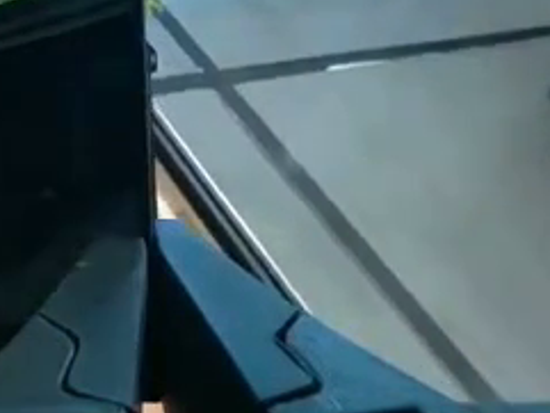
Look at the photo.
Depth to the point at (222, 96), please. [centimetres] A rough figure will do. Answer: 230 centimetres
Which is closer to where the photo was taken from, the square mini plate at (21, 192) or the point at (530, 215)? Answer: The square mini plate at (21, 192)
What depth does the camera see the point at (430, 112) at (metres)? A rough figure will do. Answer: 2.74 metres
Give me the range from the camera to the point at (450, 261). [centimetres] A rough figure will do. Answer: 224 centimetres
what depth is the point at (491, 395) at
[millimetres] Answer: 1967 millimetres
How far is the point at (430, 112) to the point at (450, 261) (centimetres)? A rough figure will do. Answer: 69 centimetres
